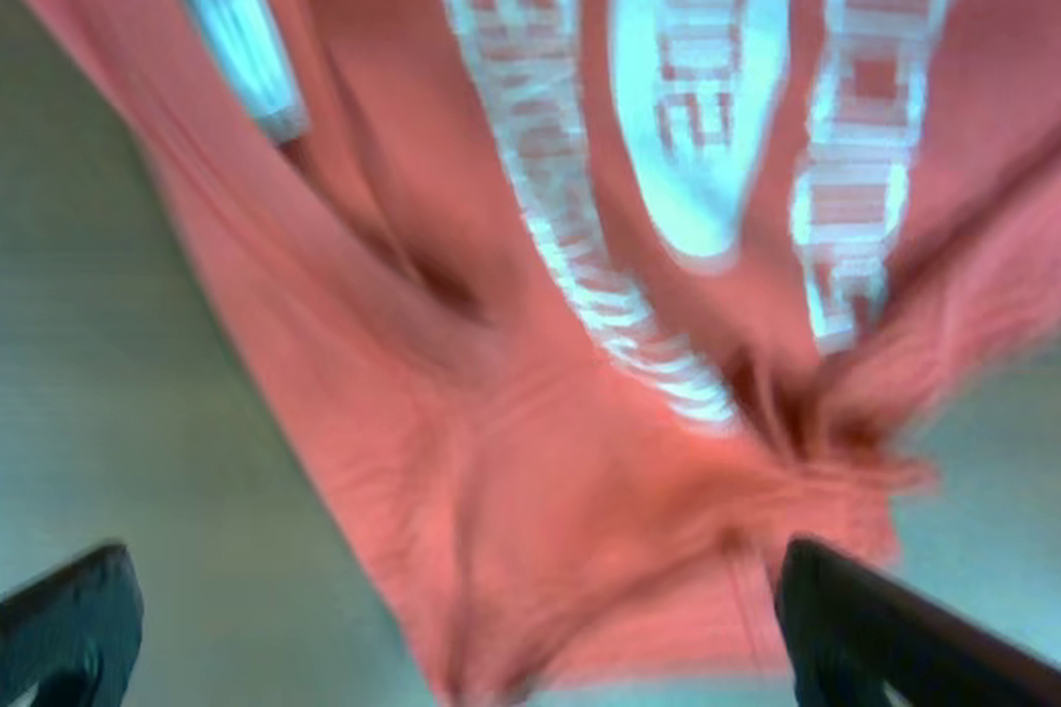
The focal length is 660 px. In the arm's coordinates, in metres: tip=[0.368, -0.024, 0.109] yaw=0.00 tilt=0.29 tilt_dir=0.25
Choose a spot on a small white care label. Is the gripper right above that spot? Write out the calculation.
Small white care label: at (269, 74)
Where the gripper would land: (353, 311)
Gap right in the image ≈ -0.018 m
Gap up in the image ≈ 0.067 m
Image right, in the arm's axes = (cos(yaw), sin(yaw)) = (cos(0.00), sin(0.00)) = (1.000, 0.000)
Image up, in the arm's axes = (-sin(yaw), cos(yaw)) = (0.000, 1.000)
Move = gap right * image right + gap up * image up = -0.018 * (1.000, 0.000) + 0.067 * (0.000, 1.000) = (-0.018, 0.067) m
New position = tip + move = (0.368, -0.024) + (-0.018, 0.067) = (0.350, 0.043) m
Distance to move = sqrt((-0.018)^2 + 0.067^2) = 0.069 m
Lined up (within 0.02 m)? 0.069 >= 0.02, so no
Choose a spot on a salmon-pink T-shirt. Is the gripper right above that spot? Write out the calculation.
Salmon-pink T-shirt: at (661, 216)
Where the gripper would land: (353, 311)
Gap right in the image ≈ 0.103 m
Gap up in the image ≈ 0.024 m
Image right, in the arm's axes = (cos(yaw), sin(yaw)) = (cos(0.00), sin(0.00)) = (1.000, 0.000)
Image up, in the arm's axes = (-sin(yaw), cos(yaw)) = (0.000, 1.000)
Move = gap right * image right + gap up * image up = 0.103 * (1.000, 0.000) + 0.024 * (0.000, 1.000) = (0.103, 0.024) m
New position = tip + move = (0.368, -0.024) + (0.103, 0.024) = (0.471, 0.000) m
Distance to move = sqrt(0.103^2 + 0.024^2) = 0.106 m
Lined up (within 0.02 m)? 0.106 >= 0.02, so no
